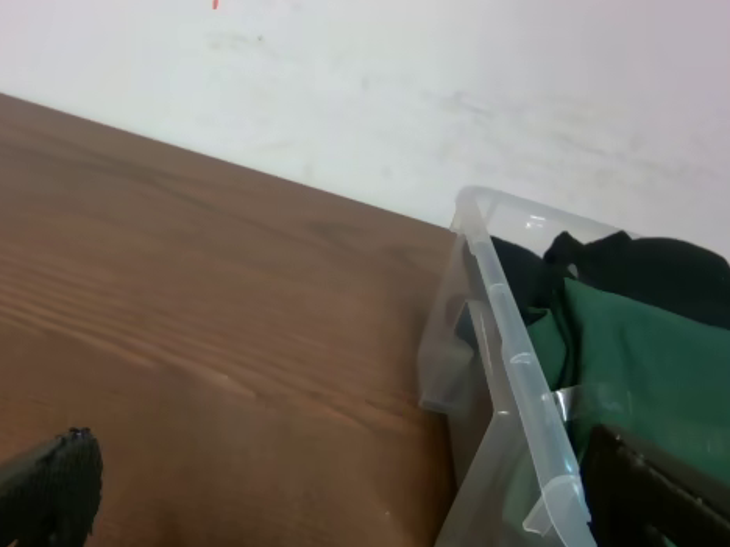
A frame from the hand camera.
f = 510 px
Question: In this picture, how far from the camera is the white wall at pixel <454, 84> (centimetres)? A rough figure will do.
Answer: 54 cm

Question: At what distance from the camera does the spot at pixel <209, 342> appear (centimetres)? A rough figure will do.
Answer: 34 cm

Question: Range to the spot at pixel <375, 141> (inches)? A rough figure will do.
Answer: 23 in

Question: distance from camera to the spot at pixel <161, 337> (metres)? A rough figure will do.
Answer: 0.33 m

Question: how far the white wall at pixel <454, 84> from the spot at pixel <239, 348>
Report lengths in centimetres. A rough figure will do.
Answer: 37 cm

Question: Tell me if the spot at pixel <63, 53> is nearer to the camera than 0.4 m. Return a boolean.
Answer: false

